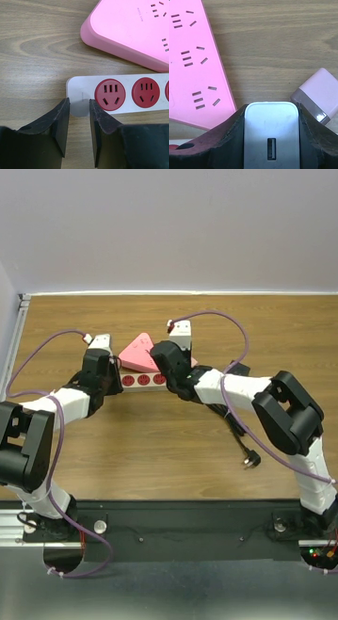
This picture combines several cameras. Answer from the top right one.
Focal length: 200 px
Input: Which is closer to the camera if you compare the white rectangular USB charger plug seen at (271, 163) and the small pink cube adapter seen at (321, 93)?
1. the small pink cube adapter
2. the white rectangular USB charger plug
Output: 2. the white rectangular USB charger plug
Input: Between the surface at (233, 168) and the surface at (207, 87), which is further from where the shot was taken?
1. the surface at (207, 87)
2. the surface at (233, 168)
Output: 1. the surface at (207, 87)
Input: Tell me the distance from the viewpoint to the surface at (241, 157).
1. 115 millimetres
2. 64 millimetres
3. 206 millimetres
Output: 1. 115 millimetres
